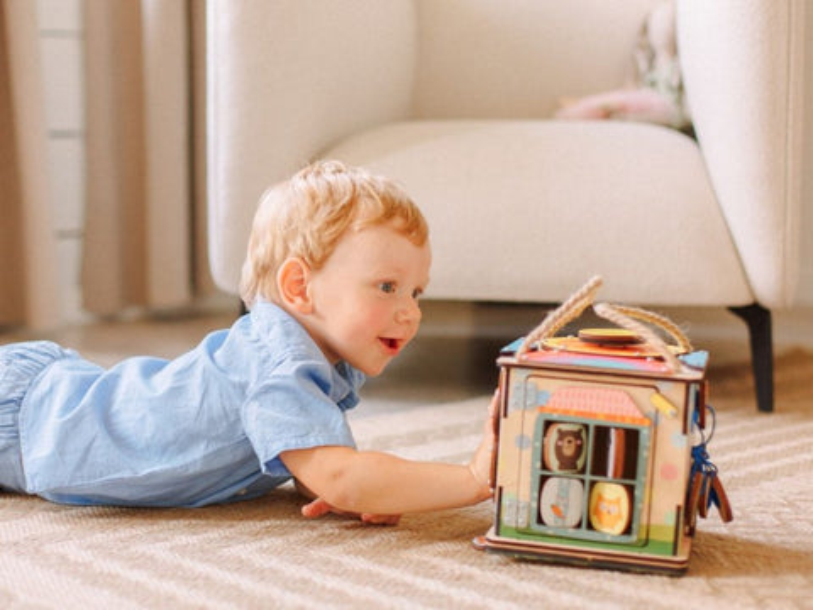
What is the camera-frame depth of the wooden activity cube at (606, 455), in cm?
90.1
